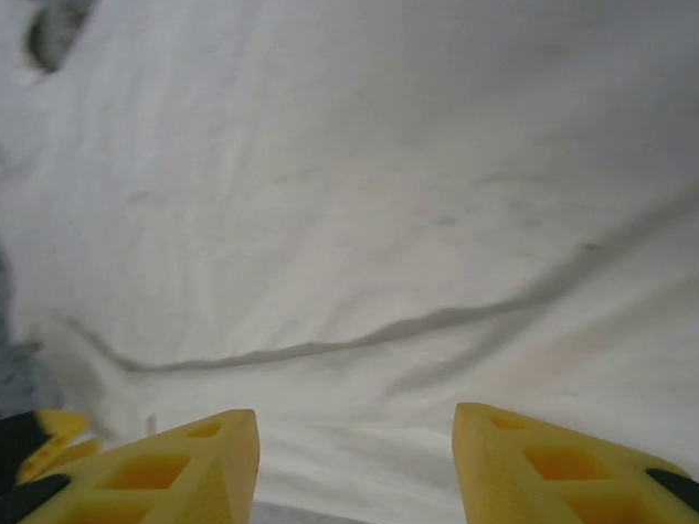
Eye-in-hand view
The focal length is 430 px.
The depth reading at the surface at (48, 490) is 6.2 centimetres.
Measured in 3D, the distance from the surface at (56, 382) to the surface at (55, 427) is 21.2 centimetres.
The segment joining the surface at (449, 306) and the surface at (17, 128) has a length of 45.2 centimetres.
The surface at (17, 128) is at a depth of 40.9 centimetres.
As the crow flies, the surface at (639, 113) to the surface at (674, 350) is 7.2 centimetres.
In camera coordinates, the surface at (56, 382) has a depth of 53.3 centimetres.
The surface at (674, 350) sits 13.1 centimetres from the camera.
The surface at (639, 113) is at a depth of 12.2 centimetres.
